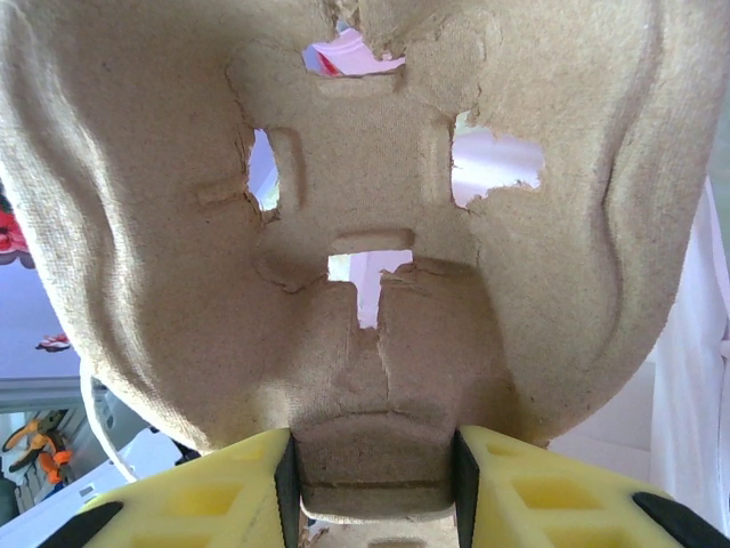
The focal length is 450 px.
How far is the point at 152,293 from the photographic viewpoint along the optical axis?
0.260 ft

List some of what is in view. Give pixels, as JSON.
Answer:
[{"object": "close pulp tray", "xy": [365, 228]}, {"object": "pulp carrier", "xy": [365, 171]}]

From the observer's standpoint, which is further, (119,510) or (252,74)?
(252,74)

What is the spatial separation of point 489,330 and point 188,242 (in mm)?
64

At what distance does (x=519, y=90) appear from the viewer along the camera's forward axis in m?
0.079

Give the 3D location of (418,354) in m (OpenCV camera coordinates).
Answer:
(0.010, 0.016, 0.090)

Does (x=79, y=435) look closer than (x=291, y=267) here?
No

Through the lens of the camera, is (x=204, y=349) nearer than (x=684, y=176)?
No

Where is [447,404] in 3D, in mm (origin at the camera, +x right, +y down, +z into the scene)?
(15, 25, 86)

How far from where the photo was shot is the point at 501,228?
0.091 m

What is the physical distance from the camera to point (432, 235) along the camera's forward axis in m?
0.099

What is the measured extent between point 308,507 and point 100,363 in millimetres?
49

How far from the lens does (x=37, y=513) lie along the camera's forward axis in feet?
1.035

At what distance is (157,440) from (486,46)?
1.301 feet

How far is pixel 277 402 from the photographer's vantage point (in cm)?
9.2

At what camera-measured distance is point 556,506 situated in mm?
70

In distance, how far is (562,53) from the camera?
2.77 inches
